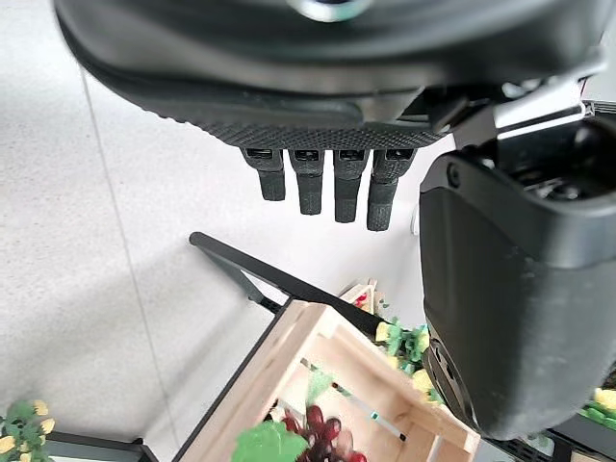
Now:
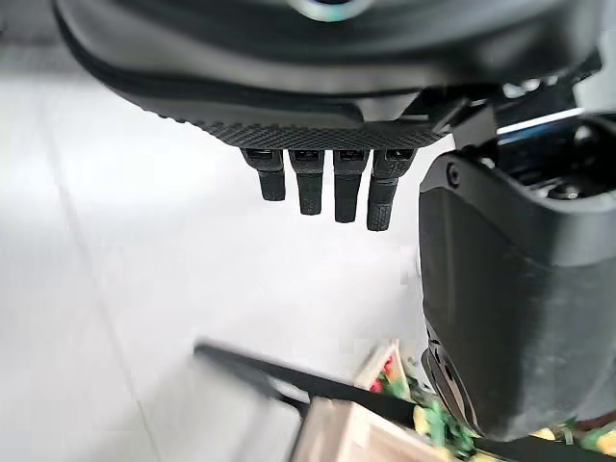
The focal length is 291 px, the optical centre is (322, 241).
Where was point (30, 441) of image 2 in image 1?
[31, 288]
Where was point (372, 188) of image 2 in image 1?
on the gripper
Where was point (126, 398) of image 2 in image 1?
[123, 271]
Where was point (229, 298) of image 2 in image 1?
[228, 204]
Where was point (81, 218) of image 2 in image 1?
[91, 83]
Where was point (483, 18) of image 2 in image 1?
on the gripper
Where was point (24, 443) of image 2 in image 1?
[25, 288]
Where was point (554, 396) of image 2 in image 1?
on the gripper
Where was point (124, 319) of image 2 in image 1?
[127, 198]
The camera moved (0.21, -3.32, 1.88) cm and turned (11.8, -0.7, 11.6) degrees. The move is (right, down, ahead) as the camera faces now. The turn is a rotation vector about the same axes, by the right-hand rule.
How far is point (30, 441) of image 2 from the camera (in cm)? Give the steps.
Same point in image 1: (31, 288)
Lens distortion: too large to triangulate
Depth ≈ 39.4 cm
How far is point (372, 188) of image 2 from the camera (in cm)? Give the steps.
Same point in image 1: it moves with the camera, so can't triangulate
Depth ≈ 14.4 cm
